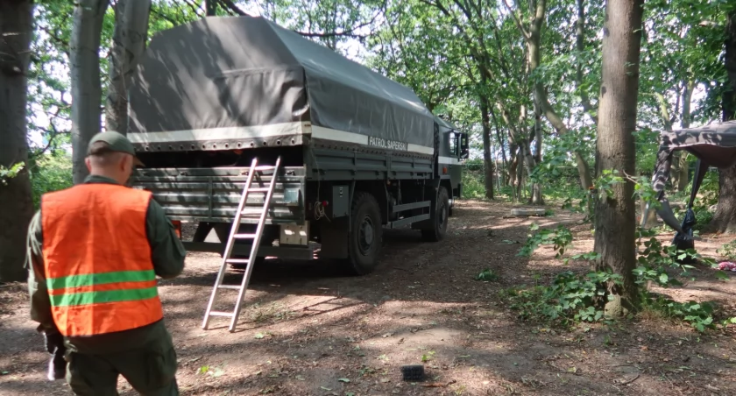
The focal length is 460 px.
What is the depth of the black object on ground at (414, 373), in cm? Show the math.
Edges: (400, 372), (424, 372)
Actual size: about 17.6 cm
Size in pixels = 424 - 400 = 24 px
Depth = focal length * actual size / size in pixels = 460 * 17.6 / 24 = 337.3 cm
